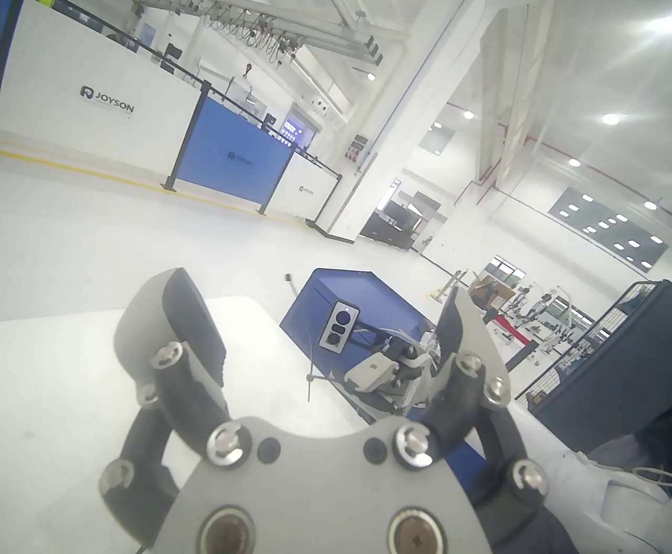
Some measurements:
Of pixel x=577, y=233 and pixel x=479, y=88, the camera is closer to pixel x=479, y=88.
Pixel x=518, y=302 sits 5.96 meters from the camera.
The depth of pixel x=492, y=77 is 4.36 meters.
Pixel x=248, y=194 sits 3.56 meters from the camera.
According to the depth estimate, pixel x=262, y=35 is 4.51 meters from the camera.
